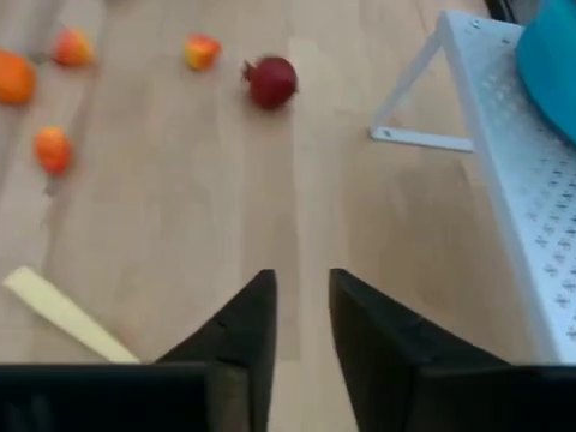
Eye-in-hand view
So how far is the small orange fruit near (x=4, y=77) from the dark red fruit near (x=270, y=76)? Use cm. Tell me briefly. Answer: Best guess: 22.2 centimeters.
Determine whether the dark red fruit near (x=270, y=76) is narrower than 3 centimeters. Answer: No.
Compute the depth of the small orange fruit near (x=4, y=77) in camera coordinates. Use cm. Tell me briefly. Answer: Around 31.3 centimeters.
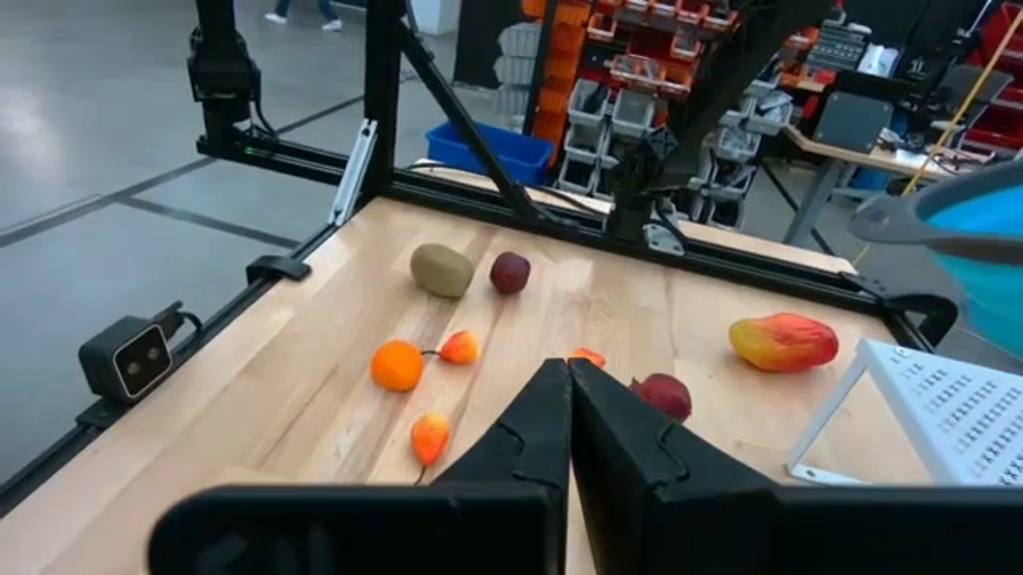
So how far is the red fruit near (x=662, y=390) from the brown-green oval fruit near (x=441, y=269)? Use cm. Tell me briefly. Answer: Best guess: 25.4 centimeters.
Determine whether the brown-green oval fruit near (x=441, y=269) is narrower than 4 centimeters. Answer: No.
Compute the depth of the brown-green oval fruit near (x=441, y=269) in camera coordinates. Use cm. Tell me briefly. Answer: Around 54.8 centimeters.
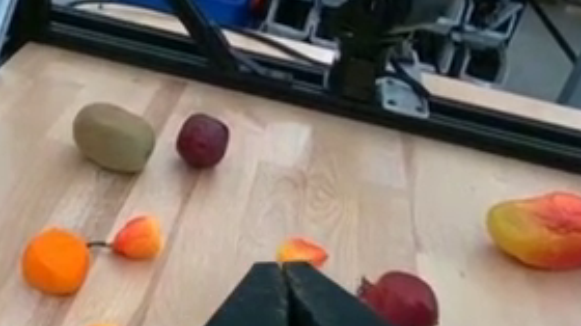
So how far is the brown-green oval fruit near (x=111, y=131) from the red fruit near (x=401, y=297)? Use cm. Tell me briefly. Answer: Best guess: 26.0 centimeters.
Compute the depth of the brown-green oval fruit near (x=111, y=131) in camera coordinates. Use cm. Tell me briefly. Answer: Around 54.7 centimeters.
